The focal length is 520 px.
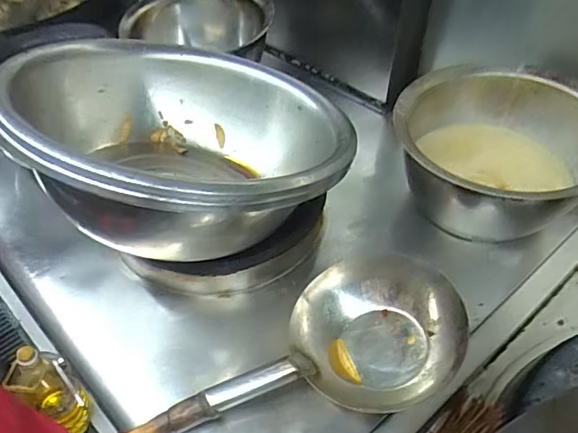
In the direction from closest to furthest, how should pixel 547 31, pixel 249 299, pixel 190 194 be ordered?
1. pixel 190 194
2. pixel 249 299
3. pixel 547 31

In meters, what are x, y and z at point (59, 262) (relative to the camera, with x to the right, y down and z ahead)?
(-0.363, 0.072, 0.775)

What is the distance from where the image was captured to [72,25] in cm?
99.9

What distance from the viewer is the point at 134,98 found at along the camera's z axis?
0.836 m

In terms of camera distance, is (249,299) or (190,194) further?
(249,299)

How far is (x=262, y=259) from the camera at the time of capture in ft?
2.383

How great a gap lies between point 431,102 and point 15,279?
2.430ft

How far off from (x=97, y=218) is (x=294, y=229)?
0.274m

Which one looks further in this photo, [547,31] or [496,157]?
[547,31]

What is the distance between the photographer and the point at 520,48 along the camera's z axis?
112.9 cm

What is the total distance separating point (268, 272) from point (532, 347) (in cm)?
38.6

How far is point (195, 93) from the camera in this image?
88.5 centimetres

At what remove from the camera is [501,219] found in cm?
78.5

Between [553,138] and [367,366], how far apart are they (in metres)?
0.477

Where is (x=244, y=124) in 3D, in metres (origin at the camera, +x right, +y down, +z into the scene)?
(-0.080, -0.156, 0.906)

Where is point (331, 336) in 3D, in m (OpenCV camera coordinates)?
(0.056, 0.164, 0.702)

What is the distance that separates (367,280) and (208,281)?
22.2cm

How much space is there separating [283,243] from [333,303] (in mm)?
113

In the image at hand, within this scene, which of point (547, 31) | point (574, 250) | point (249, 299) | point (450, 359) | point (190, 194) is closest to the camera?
point (190, 194)

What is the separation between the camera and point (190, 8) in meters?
1.173

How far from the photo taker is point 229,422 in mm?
631

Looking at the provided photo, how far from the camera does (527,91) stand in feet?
2.925

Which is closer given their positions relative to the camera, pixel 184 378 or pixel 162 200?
pixel 162 200
